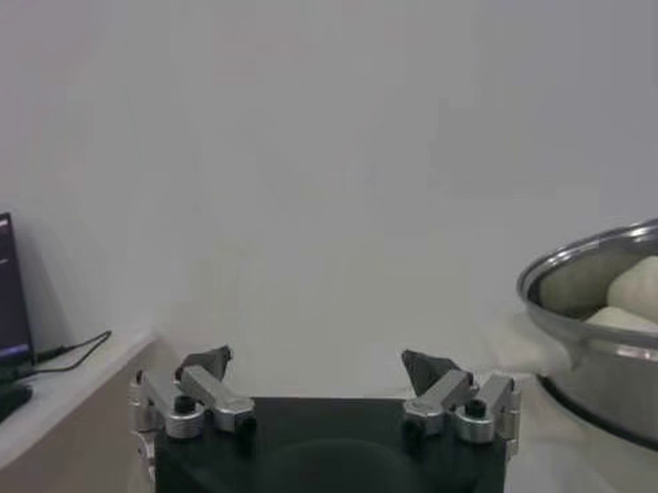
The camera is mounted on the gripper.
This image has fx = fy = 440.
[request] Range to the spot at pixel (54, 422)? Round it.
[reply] approximately 44 centimetres
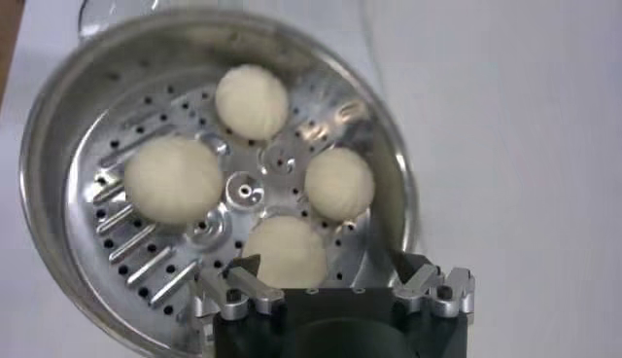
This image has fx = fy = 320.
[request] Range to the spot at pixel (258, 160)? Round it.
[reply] approximately 33 centimetres
